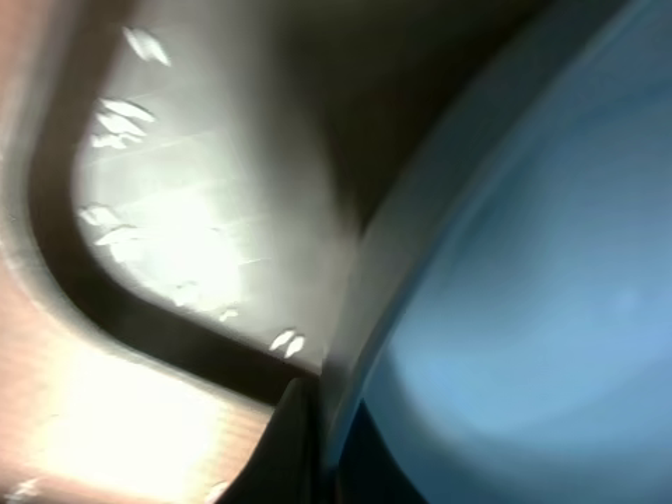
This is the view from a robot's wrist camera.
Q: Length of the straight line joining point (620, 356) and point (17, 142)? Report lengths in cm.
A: 18.7cm
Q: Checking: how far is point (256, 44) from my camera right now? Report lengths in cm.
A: 10.4cm
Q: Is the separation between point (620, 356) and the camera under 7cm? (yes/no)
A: no
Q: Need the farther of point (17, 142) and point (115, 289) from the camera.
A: point (115, 289)
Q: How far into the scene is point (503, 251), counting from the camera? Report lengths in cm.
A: 12.6cm
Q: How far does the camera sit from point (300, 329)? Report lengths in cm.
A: 14.5cm
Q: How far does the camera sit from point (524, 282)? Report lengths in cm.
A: 13.1cm
